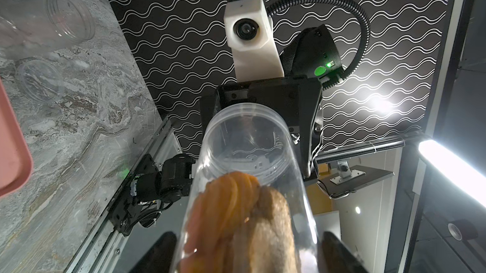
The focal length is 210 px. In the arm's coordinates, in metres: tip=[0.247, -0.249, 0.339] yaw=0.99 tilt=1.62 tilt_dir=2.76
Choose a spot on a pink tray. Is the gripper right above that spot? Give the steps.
Pink tray: at (4, 154)
Spot straight below the gripper: (249, 243)
Offset right in the picture ≈ -0.042 m
Offset up in the picture ≈ 0.176 m
Picture right, in the arm's axes = (cos(yaw), sin(yaw)) = (cos(0.99), sin(0.99)) = (0.549, 0.836)
Picture up, in the arm's axes = (-sin(yaw), cos(yaw)) = (-0.836, 0.549)
Move = offset right × picture right + offset up × picture up = -0.042 × (0.549, 0.836) + 0.176 × (-0.836, 0.549) = (-0.170, 0.062) m
Target = tip + move = (0.247, -0.249) + (-0.170, 0.062) = (0.077, -0.187) m
Distance to move = √((-0.170)² + 0.062²) = 0.181 m
Lined up (within 0.02 m)? 0.181 ≥ 0.02, so no
